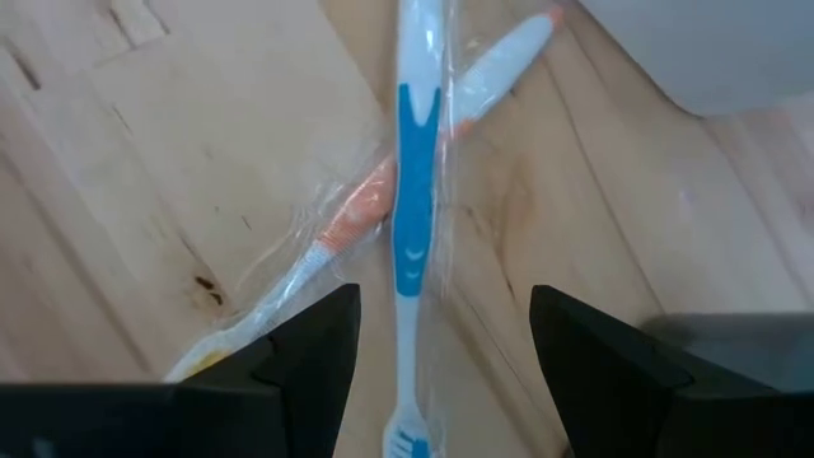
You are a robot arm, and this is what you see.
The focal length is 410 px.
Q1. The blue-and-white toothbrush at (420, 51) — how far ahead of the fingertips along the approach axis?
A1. 36 mm

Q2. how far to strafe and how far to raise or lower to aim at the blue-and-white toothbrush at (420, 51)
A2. Left 6 mm, up 62 mm

